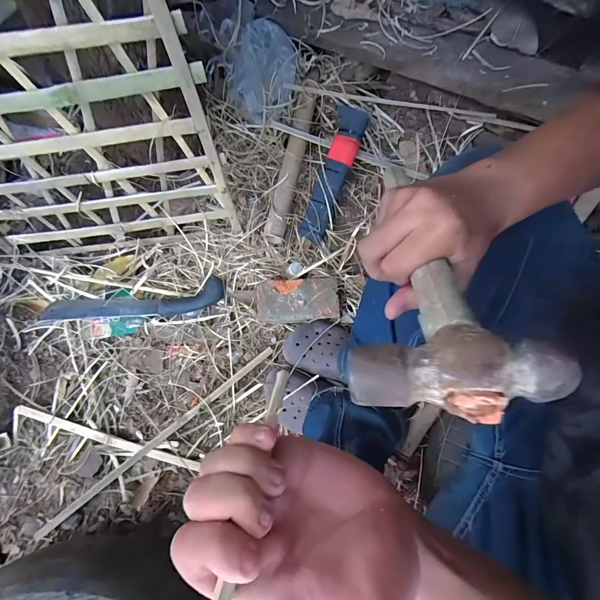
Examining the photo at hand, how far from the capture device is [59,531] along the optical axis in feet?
1.953

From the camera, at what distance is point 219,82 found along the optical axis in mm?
788

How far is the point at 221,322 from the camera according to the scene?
704 millimetres

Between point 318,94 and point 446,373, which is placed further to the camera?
point 318,94

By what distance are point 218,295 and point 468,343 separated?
1.982 ft

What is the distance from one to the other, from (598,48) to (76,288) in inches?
49.73

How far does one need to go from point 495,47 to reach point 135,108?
2.565ft

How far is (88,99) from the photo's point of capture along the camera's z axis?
477 millimetres

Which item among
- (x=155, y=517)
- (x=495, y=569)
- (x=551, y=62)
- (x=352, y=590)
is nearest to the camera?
(x=352, y=590)

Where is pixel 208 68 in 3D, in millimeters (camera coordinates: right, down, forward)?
(-220, -558, 781)

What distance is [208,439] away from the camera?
25.48 inches

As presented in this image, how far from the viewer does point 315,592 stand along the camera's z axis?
0.143 meters

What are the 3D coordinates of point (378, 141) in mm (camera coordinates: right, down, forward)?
(197, -399, 815)

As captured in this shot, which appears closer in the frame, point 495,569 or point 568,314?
point 495,569

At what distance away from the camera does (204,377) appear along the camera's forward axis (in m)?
0.672

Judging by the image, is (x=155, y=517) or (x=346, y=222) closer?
(x=155, y=517)

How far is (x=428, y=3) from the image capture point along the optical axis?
2.483ft

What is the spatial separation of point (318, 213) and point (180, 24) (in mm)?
409

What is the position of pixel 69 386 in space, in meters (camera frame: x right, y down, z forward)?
(-0.478, 0.179, 0.671)

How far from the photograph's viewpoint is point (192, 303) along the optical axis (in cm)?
68.5

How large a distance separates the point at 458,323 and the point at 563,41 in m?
0.972

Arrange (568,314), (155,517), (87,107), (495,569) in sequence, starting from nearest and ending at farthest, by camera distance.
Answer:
1. (495,569)
2. (568,314)
3. (87,107)
4. (155,517)

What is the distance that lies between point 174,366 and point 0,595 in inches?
14.93
